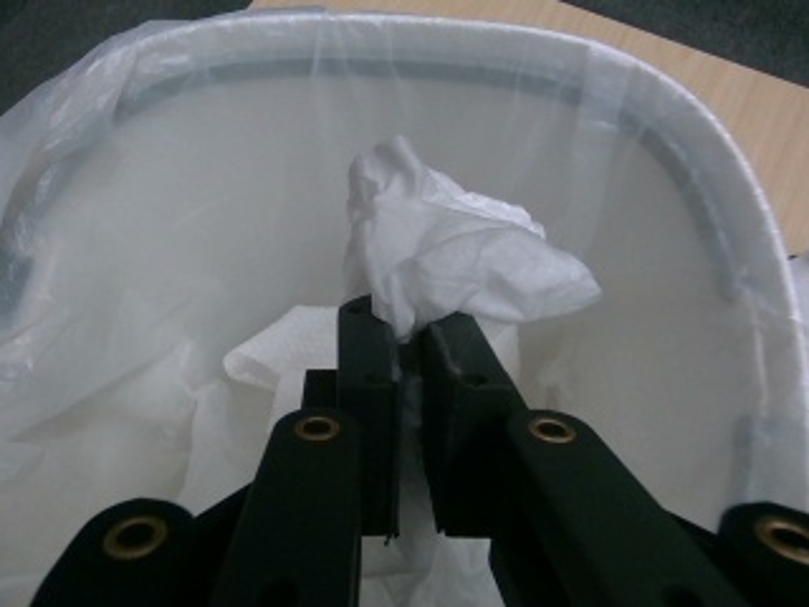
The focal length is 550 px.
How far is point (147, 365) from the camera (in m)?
0.210
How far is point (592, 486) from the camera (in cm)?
6.0
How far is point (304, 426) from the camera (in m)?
0.073
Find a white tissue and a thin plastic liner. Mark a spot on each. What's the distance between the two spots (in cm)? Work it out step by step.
White tissue: pixel (451, 251), depth ~ 10.5 cm
Thin plastic liner: pixel (117, 231), depth ~ 18.7 cm
Offset across the image ~ 10.0 cm
Depth offset = 18.7 - 10.5 = 8.2 cm
Total distance = sqrt(offset across the image**2 + depth offset**2) = sqrt(10.0**2 + 8.2**2) = 12.9 cm
